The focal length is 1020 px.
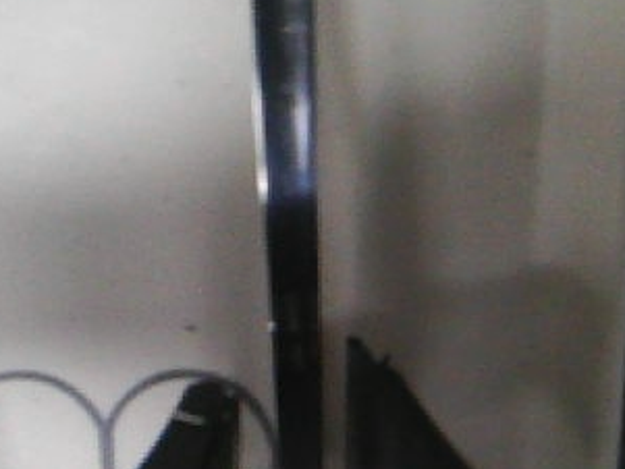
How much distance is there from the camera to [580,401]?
13.1cm

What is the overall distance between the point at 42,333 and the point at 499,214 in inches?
2.34

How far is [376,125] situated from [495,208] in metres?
0.017

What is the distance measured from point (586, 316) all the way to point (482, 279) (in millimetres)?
14

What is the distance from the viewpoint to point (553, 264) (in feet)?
0.410

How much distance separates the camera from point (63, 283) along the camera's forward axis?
129 mm

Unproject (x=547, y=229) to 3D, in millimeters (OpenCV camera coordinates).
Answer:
(28, -1, 123)

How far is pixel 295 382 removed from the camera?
12.9 cm

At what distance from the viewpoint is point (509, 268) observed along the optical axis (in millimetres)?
125

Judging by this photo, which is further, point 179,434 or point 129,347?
point 129,347

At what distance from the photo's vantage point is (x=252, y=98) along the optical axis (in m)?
0.120

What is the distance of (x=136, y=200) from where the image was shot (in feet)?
0.409

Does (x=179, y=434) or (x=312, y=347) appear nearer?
(x=179, y=434)

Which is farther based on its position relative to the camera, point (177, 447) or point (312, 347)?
point (312, 347)

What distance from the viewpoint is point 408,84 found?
4.67 inches

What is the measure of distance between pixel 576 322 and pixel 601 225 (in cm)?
1.3

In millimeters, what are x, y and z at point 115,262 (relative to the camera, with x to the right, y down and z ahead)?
(-25, 3, 128)

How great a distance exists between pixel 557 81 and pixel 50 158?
61 millimetres

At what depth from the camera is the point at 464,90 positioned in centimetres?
11.8

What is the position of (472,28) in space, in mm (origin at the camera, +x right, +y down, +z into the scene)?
(18, -24, 116)

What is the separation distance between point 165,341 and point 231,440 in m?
0.032
